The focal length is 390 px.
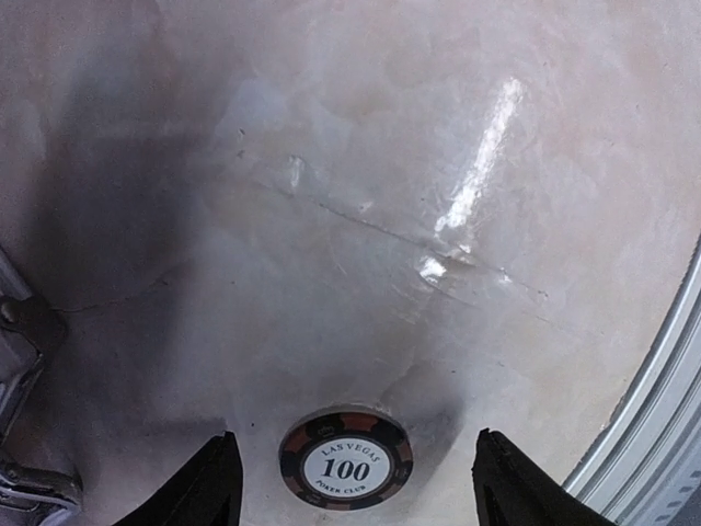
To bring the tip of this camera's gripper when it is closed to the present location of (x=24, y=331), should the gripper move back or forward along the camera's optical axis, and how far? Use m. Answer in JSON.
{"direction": "back", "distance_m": 0.020}

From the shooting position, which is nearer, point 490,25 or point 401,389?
point 490,25

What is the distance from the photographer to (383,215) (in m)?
0.091

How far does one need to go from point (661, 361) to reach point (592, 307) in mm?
50

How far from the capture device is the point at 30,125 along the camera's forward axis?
0.076 meters

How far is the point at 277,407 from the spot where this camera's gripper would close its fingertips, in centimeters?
2.5

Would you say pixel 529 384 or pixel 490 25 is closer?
pixel 490 25

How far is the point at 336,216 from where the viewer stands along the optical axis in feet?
0.296

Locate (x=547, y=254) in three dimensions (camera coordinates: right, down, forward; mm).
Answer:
(53, -2, 97)

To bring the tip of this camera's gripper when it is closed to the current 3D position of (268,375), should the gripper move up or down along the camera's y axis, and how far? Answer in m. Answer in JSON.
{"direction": "up", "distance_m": 0.021}

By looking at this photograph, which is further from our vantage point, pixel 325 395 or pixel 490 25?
pixel 325 395

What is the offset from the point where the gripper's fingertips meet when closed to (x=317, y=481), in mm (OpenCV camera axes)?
(-12, 18, 15)

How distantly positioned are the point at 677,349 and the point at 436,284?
0.110 metres

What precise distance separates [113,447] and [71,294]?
0.177ft

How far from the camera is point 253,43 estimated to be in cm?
7.9

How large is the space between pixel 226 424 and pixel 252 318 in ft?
0.117

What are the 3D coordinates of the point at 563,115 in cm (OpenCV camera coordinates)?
(5.7, -4.0, 8.8)

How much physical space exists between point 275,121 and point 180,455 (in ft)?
0.334

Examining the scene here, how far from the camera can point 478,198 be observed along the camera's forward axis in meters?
0.092

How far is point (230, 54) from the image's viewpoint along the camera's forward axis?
0.079 meters

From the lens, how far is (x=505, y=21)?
81mm

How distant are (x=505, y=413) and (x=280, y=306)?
0.076 metres

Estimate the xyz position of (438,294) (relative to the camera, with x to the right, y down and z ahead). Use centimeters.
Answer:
(2.2, 0.8, 9.7)

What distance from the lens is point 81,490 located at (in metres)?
0.104

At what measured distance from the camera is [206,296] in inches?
3.63
